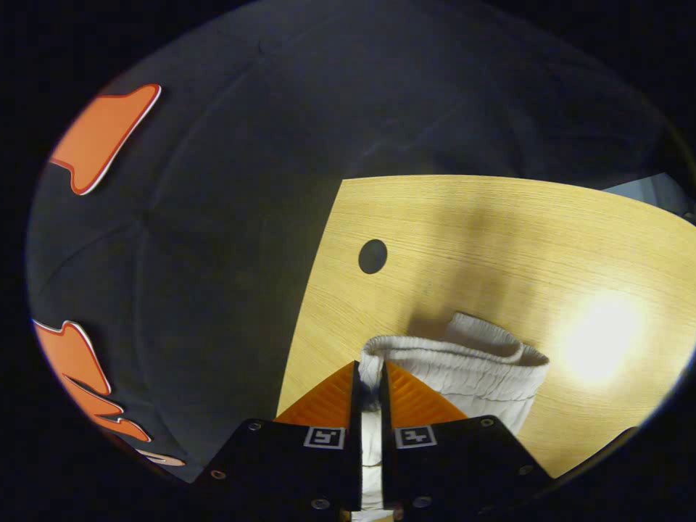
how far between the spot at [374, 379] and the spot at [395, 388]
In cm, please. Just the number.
2.0

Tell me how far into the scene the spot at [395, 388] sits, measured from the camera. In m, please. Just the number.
0.101

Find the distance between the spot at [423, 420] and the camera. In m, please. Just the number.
0.071

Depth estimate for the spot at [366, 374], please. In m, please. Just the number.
0.123

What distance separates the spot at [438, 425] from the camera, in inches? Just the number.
2.5

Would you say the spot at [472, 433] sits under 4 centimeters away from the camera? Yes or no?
No.

